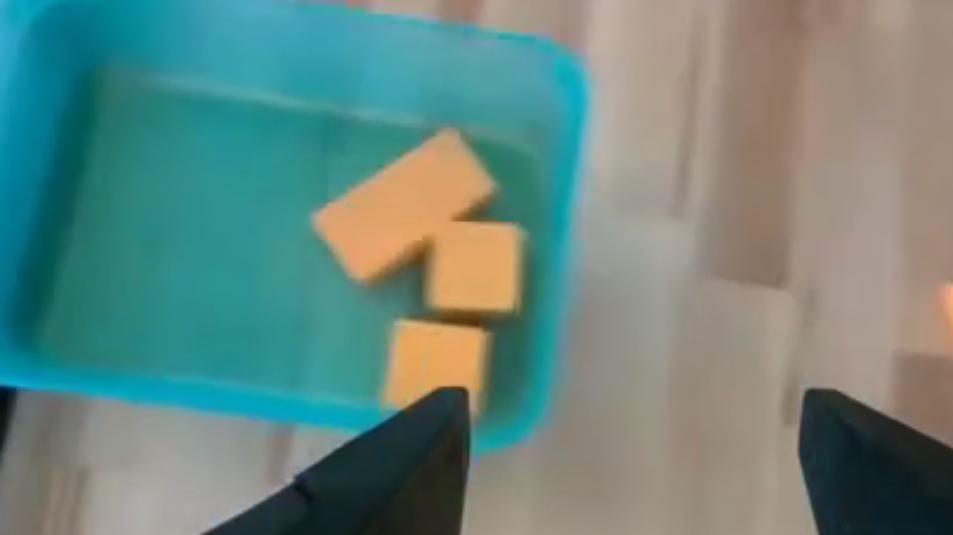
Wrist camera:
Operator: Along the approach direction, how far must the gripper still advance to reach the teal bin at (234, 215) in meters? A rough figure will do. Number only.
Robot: 0.18
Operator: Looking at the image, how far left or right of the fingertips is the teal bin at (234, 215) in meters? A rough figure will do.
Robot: left: 0.14
